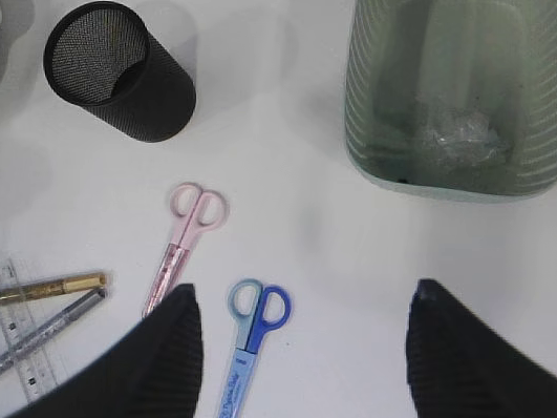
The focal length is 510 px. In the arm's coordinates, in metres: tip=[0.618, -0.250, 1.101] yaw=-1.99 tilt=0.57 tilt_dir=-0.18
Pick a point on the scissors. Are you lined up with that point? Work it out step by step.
Scissors: pixel (254, 326)
Going straight down, the gripper lands at: (352, 265)
Gap right in the image ≈ -0.082 m
Gap up in the image ≈ -0.049 m
Image right, in the arm's axes = (cos(yaw), sin(yaw)) = (cos(-1.99), sin(-1.99)) = (-0.407, -0.913)
Image up, in the arm's axes = (-sin(yaw), cos(yaw)) = (0.913, -0.407)
Move = gap right × image right + gap up × image up = -0.082 × (-0.407, -0.913) + (-0.049) × (0.913, -0.407) = (-0.011, 0.095) m
New position = tip + move = (0.618, -0.250) + (-0.011, 0.095) = (0.607, -0.155) m
Distance to move = √((-0.011)² + 0.095²) = 0.096 m
Lined up (within 0.02 m)? 0.096 ≥ 0.02, so no
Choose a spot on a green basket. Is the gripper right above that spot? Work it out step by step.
Green basket: pixel (466, 42)
Going straight down, the gripper lands at: (352, 265)
Gap right in the image ≈ 0.102 m
Gap up in the image ≈ 0.190 m
Image right, in the arm's axes = (cos(yaw), sin(yaw)) = (cos(-1.99), sin(-1.99)) = (-0.407, -0.913)
Image up, in the arm's axes = (-sin(yaw), cos(yaw)) = (0.913, -0.407)
Move = gap right × image right + gap up × image up = 0.102 × (-0.407, -0.913) + 0.190 × (0.913, -0.407) = (0.132, -0.170) m
New position = tip + move = (0.618, -0.250) + (0.132, -0.170) = (0.750, -0.420) m
Distance to move = √(0.132² + (-0.170)²) = 0.215 m
Lined up (within 0.02 m)? 0.215 ≥ 0.02, so no
